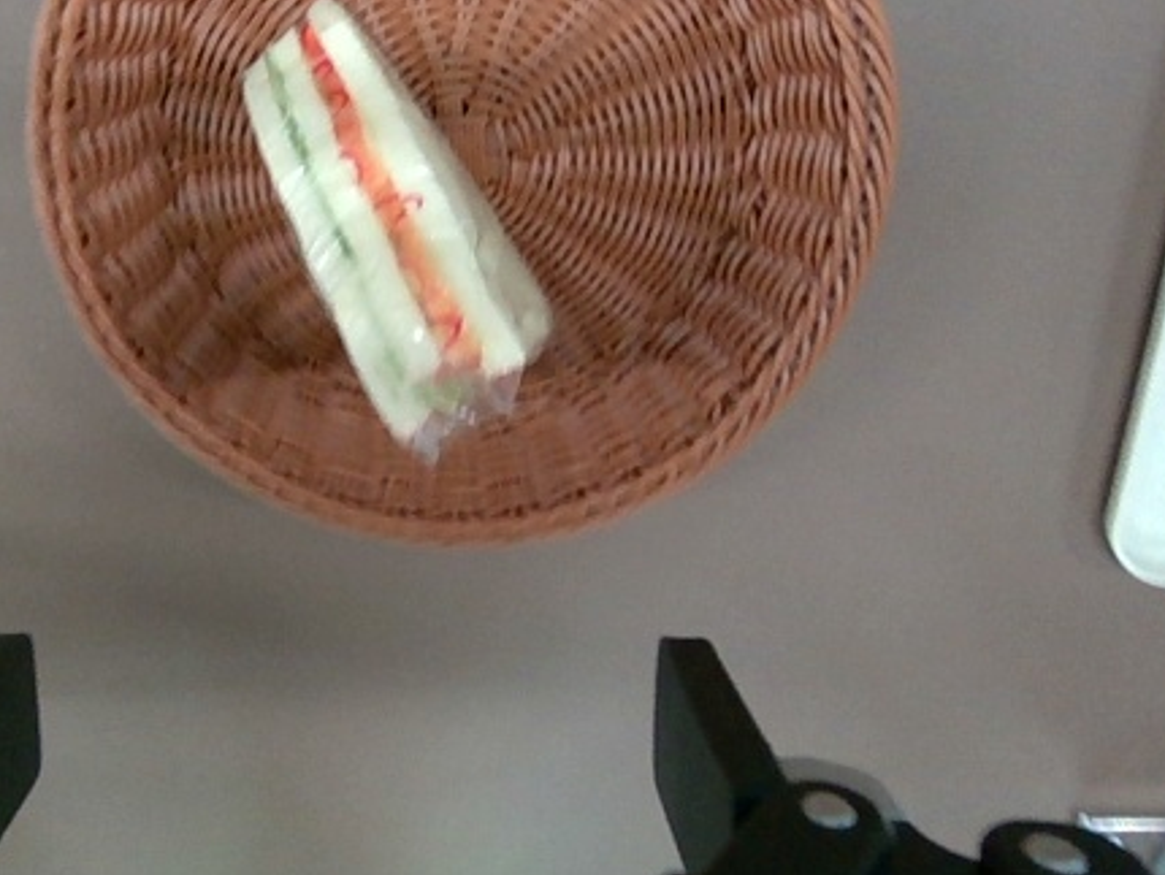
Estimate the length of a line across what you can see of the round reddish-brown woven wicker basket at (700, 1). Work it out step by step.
True size ≈ 28.6 cm
Edge pixels: (31, 119), (895, 119)
Size in pixels = 895 - 31 = 864 px
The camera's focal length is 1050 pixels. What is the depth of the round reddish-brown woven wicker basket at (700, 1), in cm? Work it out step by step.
Depth = focal length · true size / size in pixels = 1050 · 28.6 / 864 = 34.8 cm
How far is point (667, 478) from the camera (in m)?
0.398
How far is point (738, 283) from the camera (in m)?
0.399
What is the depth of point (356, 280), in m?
0.325
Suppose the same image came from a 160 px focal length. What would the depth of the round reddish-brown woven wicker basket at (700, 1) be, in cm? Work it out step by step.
Depth = focal length · true size / size in pixels = 160 · 28.6 / 864 = 5.3 cm
